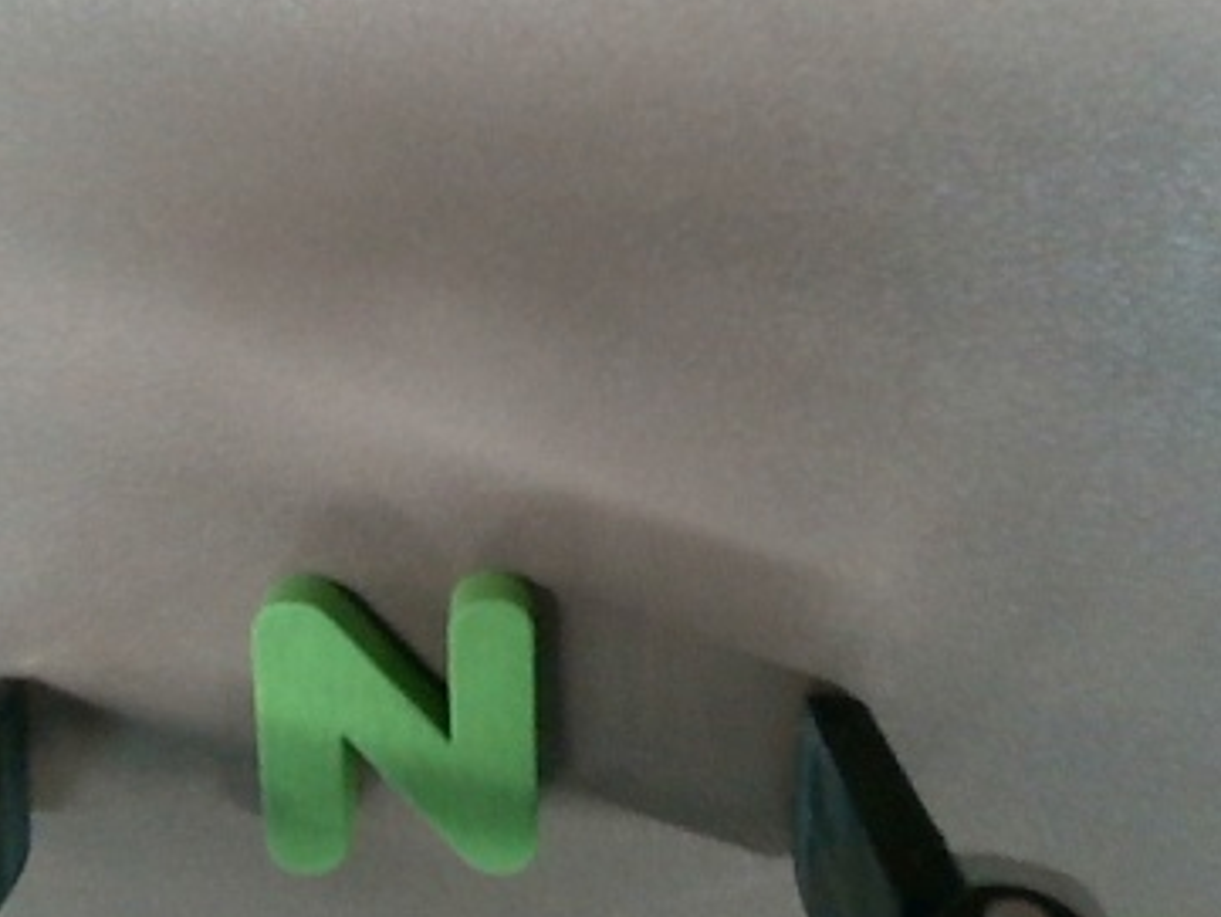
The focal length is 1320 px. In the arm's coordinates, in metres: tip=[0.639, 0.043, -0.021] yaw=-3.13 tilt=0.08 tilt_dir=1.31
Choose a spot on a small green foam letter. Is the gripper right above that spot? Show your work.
Small green foam letter: pixel (343, 691)
Spot straight below the gripper: (412, 760)
Error right in the picture ≈ -0.004 m
Error up in the picture ≈ 0.022 m
Picture right, in the arm's axes = (cos(yaw), sin(yaw)) = (cos(-3.13), sin(-3.13)) = (-1.000, -0.012)
Picture up, in the arm's axes = (-sin(yaw), cos(yaw)) = (0.012, -1.000)
Move = error right × picture right + error up × picture up = -0.004 × (-1.000, -0.012) + 0.022 × (0.012, -1.000) = (0.004, -0.022) m
Target = tip + move = (0.639, 0.043) + (0.004, -0.022) = (0.643, 0.021) m
Length of the move = √(0.004² + (-0.022)²) = 0.022 m
Lined up (within 0.02 m)? 0.022 ≥ 0.02, so no
